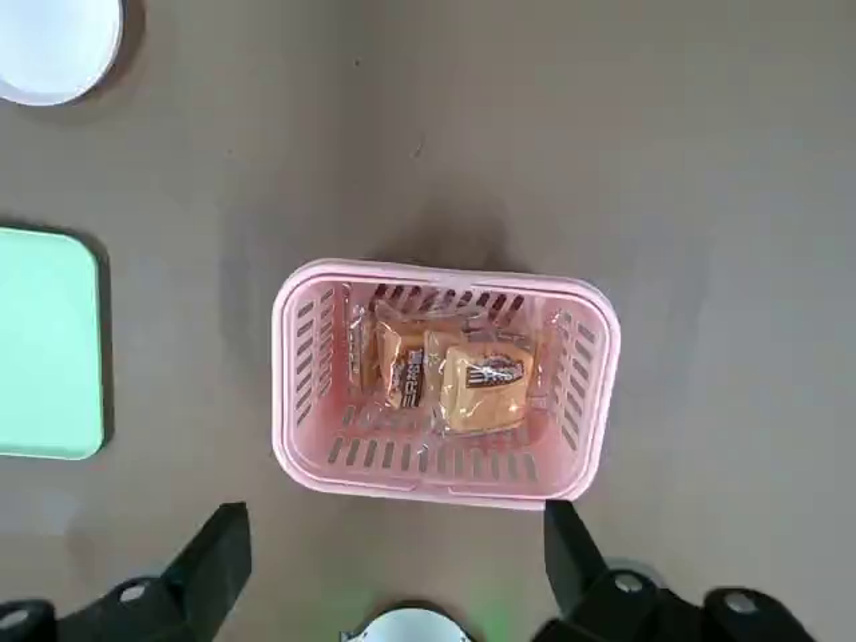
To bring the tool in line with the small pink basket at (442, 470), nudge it right.
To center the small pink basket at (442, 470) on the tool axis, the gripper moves 1.9 cm to the right and 11.3 cm down.
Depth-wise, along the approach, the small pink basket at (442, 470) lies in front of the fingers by 29.9 cm.
